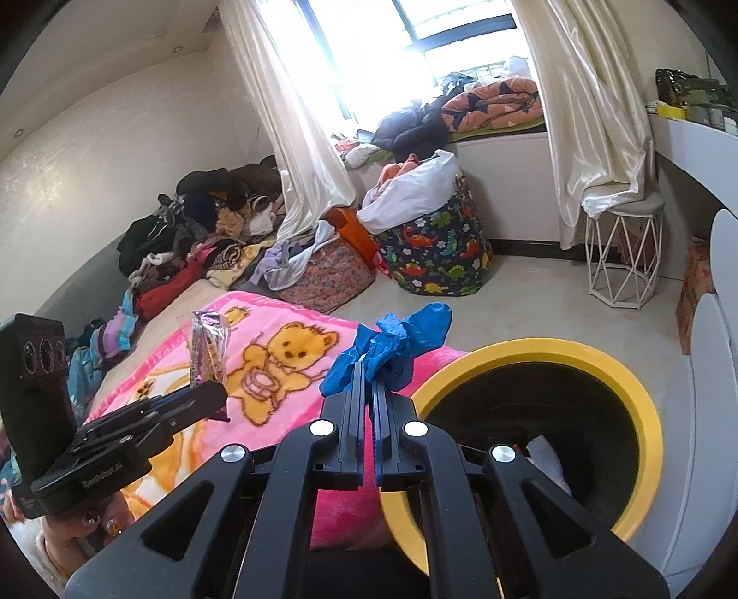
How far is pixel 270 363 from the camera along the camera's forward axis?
1.540 feet

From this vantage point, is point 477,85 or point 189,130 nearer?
point 477,85

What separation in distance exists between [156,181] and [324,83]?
5.738 ft

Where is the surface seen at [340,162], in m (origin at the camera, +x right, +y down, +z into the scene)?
(-0.169, -0.873, 1.617)

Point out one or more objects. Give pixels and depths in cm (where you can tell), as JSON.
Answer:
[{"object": "blue glove", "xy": [392, 346], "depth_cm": 11.9}, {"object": "yellow-rimmed bin", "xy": [646, 415]}]

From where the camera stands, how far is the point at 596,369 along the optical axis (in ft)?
0.716

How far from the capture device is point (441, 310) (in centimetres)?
13.9

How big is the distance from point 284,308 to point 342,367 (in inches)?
20.79

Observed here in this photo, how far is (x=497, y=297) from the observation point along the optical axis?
117.3cm

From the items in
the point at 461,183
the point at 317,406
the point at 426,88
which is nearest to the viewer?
the point at 317,406

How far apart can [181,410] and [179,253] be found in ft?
5.996

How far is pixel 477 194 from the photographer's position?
1302mm

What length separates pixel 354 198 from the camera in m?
1.730

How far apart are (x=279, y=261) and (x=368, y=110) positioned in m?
1.613

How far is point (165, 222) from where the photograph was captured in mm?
1503

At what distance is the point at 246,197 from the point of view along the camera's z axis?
65.14 inches

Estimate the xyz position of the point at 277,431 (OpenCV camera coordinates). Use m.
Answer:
(-0.121, 0.175, 0.339)

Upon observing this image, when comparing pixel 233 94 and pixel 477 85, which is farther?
pixel 233 94
